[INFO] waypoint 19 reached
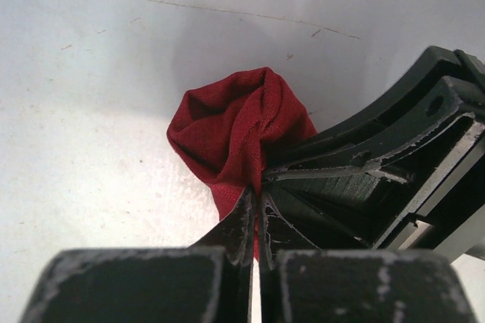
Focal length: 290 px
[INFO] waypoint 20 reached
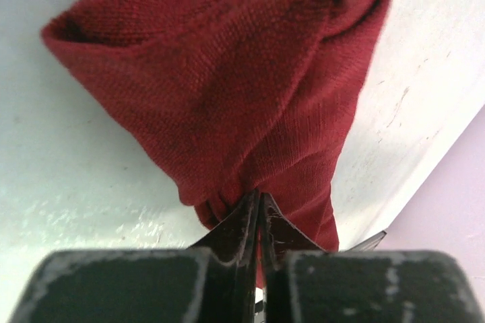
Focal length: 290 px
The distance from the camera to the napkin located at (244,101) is 4.0 inches.
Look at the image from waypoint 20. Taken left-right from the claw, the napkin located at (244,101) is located 0.2 inches left.
